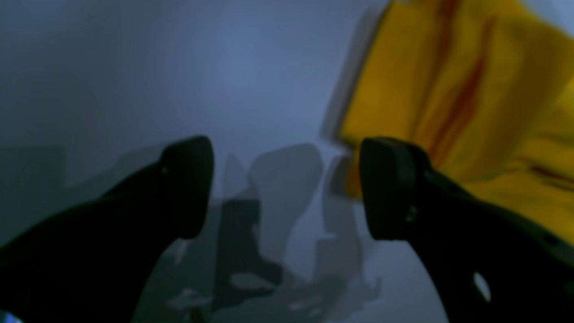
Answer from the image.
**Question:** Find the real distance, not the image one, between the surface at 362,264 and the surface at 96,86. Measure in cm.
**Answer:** 17.3 centimeters

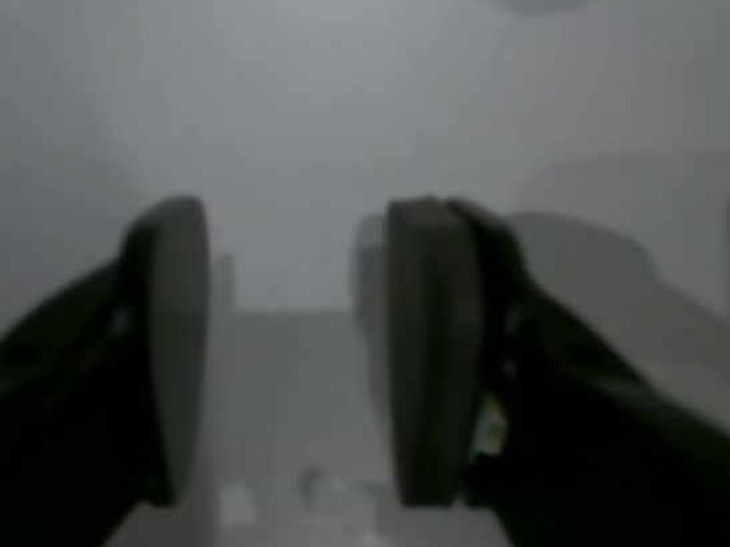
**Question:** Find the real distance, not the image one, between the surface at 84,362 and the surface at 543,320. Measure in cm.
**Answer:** 5.4 centimeters

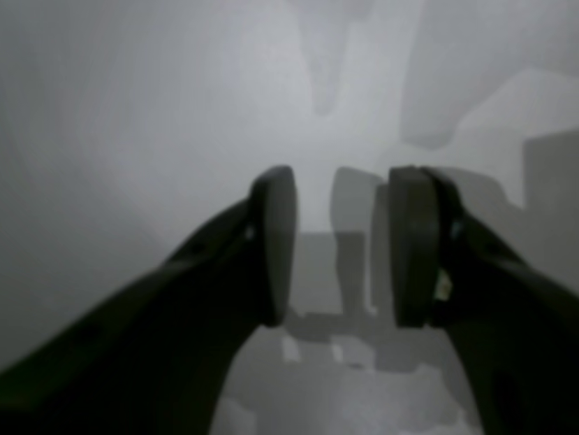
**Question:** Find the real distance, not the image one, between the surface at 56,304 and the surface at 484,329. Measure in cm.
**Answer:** 20.5 centimeters

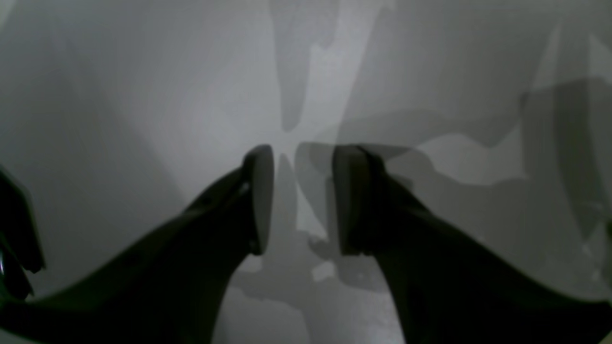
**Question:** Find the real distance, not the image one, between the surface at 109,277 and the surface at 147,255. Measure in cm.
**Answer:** 0.8 centimeters

